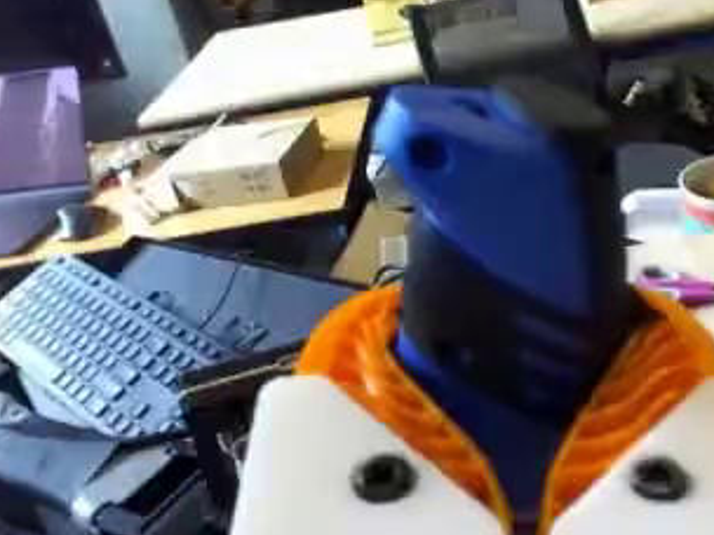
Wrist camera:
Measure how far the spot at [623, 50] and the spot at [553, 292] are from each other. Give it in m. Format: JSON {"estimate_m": 2.02}
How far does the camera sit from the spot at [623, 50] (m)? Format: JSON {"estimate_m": 2.00}
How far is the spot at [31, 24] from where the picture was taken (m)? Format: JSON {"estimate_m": 1.73}
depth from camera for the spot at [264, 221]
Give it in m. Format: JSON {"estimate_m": 1.37}
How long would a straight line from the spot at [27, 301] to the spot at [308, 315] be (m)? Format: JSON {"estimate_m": 0.35}
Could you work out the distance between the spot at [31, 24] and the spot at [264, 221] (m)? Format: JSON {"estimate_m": 0.70}
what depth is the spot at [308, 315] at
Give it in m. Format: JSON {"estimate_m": 0.87}
